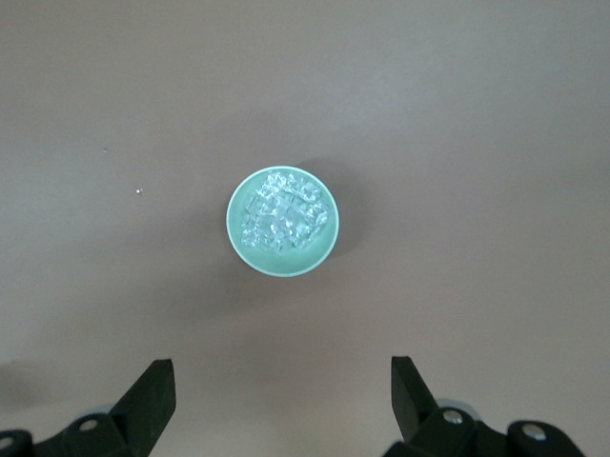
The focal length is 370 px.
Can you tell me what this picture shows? A small pale green bowl holding clear, shiny pieces sits on a plain greyish surface, with two black gripper fingers at the bottom edge.
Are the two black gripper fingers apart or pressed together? Spread apart.
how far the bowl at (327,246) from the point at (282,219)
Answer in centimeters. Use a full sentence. The point at (282,219) lies at a distance from the bowl at (327,246) of about 6.5 centimeters.
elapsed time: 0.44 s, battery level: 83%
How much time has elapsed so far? The elapsed time is 0.44 s.
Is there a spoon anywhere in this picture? No, there isn't.
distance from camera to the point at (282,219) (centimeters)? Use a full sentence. The point at (282,219) appears at a camera distance of 45.8 centimeters.
